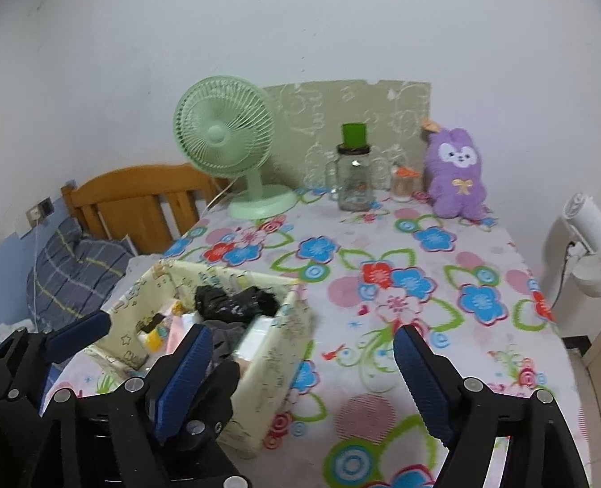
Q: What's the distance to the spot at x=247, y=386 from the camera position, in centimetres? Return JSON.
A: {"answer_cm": 17.5}
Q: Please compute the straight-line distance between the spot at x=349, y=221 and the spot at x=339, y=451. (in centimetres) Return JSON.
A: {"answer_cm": 43.8}
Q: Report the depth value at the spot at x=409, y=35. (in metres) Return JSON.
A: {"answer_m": 0.466}
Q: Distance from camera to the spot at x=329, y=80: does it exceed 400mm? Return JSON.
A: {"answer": true}
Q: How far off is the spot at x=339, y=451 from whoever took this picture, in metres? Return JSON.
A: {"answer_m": 0.199}
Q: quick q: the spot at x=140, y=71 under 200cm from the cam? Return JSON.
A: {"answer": true}
